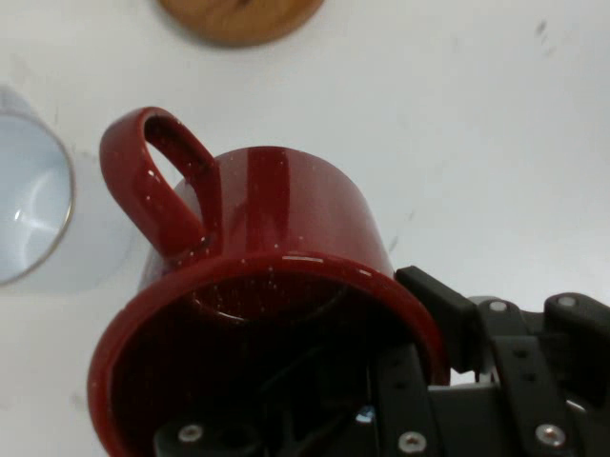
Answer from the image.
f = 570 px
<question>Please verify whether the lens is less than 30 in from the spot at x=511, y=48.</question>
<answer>Yes</answer>
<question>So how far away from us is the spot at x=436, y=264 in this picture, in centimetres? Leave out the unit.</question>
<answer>41</answer>
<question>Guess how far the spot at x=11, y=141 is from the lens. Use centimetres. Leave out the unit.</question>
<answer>37</answer>
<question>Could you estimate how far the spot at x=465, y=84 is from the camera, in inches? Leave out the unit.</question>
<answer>17</answer>
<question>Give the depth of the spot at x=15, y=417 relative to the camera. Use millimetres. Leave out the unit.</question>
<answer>412</answer>
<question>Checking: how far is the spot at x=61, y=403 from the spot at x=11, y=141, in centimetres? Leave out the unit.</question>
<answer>18</answer>
